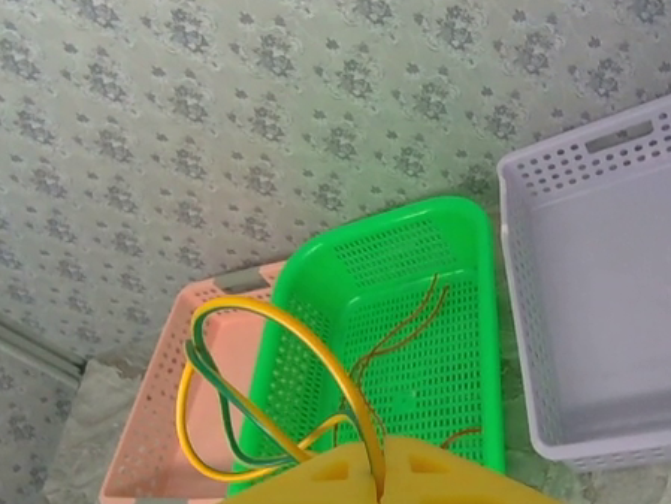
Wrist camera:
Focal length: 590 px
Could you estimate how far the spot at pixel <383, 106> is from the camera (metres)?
0.638 m
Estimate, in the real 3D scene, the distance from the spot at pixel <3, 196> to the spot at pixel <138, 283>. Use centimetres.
21.3 cm
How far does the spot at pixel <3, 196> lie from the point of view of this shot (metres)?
0.767 m
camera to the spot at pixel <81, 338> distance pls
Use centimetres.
101.3 cm
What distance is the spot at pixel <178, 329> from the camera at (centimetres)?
80.7 cm
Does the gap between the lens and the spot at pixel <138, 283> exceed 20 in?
Yep
